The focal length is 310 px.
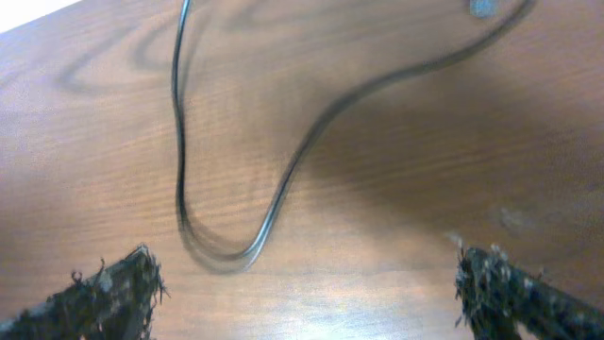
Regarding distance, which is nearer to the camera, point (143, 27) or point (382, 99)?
point (382, 99)

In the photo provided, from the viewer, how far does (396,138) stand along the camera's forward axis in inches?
8.20

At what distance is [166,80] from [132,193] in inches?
4.10

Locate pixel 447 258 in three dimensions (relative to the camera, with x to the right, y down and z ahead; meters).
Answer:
(0.089, 0.054, 0.183)

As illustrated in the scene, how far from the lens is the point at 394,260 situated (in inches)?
7.50

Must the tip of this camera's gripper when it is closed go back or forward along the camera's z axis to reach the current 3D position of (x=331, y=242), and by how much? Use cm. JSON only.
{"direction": "forward", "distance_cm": 10.8}

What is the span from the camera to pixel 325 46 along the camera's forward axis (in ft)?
0.791

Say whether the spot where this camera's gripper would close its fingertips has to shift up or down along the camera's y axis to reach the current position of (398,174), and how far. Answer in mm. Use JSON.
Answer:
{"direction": "up", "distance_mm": 31}

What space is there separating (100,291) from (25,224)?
0.949 feet

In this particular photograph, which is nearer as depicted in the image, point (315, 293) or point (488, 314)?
point (488, 314)

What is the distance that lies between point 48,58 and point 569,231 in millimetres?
479

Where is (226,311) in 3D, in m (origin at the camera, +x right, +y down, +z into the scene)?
(-0.050, 0.099, 0.211)

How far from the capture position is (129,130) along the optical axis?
274 millimetres

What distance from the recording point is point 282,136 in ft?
0.761

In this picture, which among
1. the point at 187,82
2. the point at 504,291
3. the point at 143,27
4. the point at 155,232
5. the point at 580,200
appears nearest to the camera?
the point at 504,291

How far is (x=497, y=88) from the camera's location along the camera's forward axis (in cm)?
19.9

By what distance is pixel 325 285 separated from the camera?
0.198 metres

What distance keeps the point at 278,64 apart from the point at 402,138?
0.377 feet

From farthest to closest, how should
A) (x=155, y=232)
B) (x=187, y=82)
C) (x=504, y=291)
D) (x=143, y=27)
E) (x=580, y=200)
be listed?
(x=143, y=27)
(x=187, y=82)
(x=155, y=232)
(x=580, y=200)
(x=504, y=291)

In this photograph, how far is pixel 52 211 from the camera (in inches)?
10.83

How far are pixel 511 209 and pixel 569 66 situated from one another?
0.098 m

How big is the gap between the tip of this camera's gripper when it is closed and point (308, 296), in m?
0.115

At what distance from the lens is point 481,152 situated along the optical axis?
0.192 metres

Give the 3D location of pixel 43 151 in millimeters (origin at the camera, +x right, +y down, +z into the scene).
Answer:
(-250, -17, 297)

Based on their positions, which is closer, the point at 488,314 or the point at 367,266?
the point at 488,314

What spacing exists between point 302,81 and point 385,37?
0.070 metres

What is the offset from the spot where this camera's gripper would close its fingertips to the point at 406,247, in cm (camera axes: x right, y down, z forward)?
(6.7, 1.5, 9.5)
